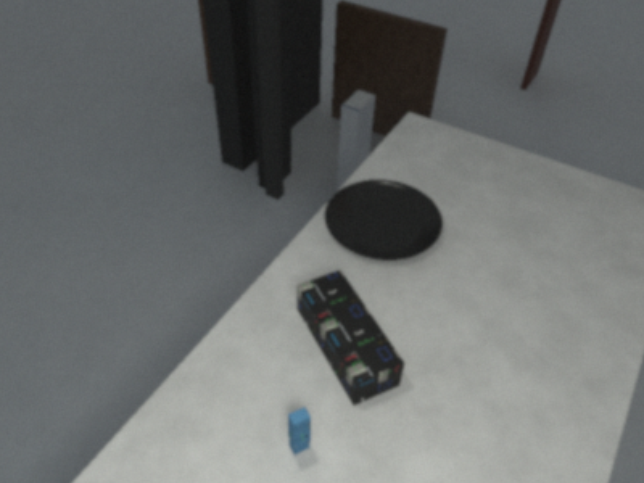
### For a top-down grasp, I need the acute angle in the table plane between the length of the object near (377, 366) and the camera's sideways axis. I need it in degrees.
64

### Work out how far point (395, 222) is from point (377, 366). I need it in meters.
0.34

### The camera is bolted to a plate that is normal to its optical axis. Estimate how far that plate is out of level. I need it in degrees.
44

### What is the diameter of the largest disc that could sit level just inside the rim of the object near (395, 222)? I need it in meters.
0.20

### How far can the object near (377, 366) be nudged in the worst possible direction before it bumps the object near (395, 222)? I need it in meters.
0.07

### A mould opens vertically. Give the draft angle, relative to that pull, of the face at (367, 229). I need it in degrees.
90

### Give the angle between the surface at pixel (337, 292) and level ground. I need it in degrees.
0

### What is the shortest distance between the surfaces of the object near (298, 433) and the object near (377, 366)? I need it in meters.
0.08

